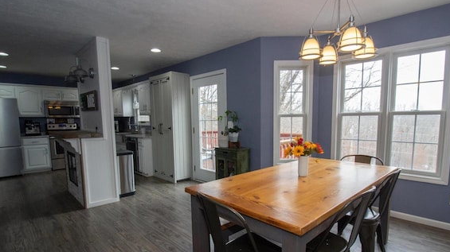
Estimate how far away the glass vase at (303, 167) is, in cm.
218.6
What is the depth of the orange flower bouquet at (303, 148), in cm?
211.7
